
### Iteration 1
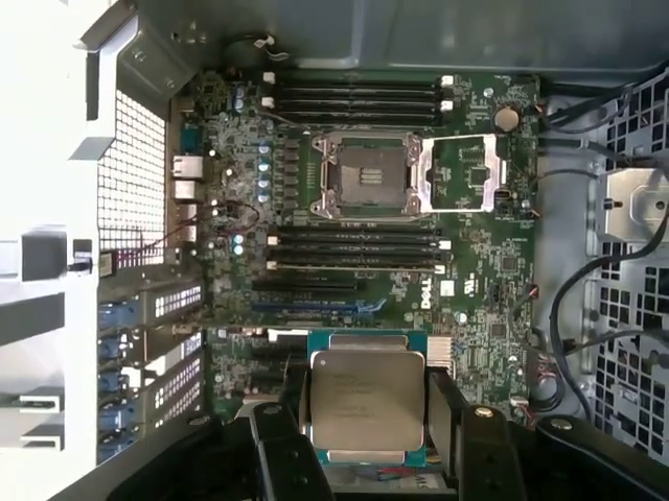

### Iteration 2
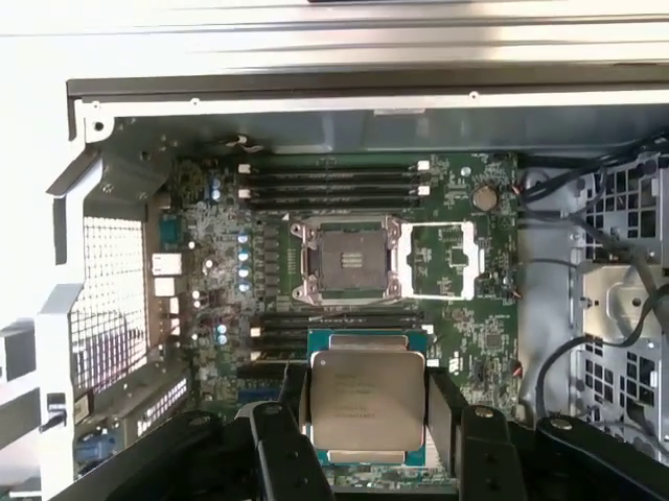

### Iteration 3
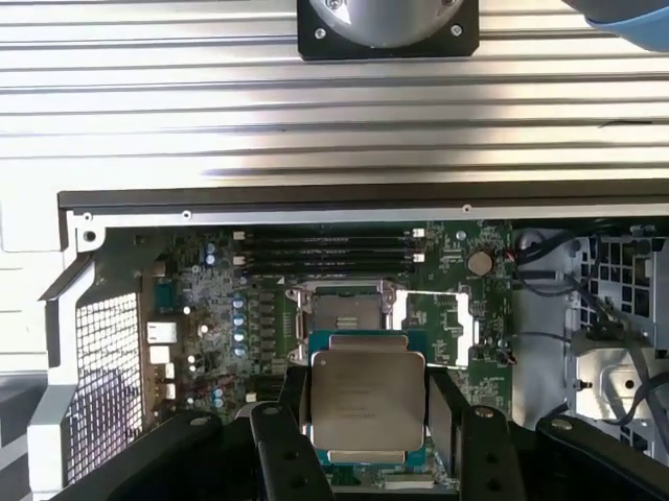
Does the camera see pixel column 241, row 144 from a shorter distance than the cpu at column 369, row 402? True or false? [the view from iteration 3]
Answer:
False.
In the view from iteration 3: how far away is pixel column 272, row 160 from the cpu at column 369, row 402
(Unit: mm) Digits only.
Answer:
124
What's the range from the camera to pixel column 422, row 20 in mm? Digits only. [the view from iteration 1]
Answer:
276
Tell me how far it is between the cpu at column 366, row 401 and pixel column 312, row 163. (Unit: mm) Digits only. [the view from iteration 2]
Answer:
242
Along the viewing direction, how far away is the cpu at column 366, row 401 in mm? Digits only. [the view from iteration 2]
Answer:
156
